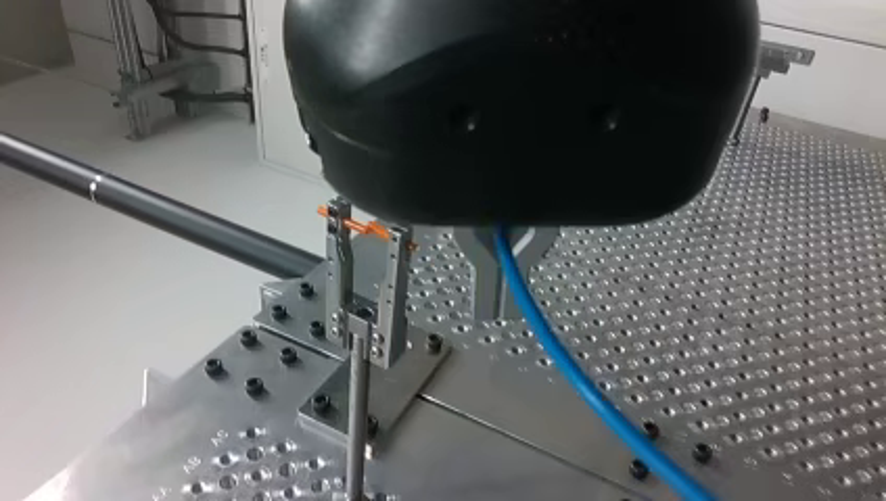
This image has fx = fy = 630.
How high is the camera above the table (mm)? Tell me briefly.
It's 285 millimetres up.

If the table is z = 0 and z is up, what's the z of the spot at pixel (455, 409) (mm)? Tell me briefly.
Its height is 0 millimetres.

